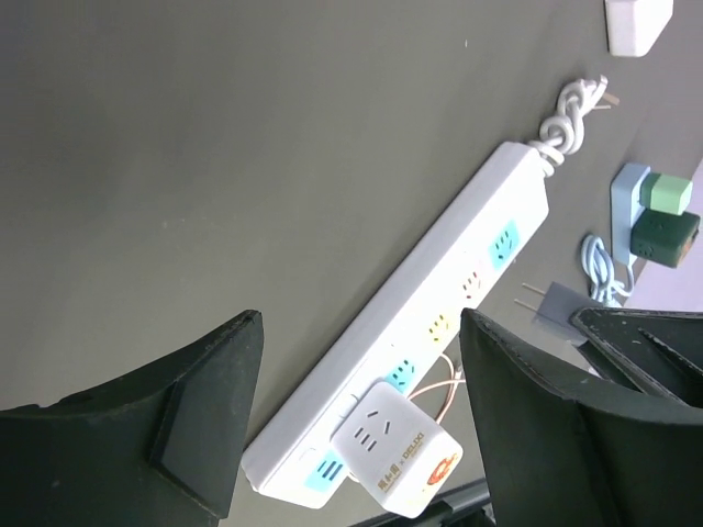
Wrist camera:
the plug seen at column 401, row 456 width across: 73 mm
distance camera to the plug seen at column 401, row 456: 243 mm
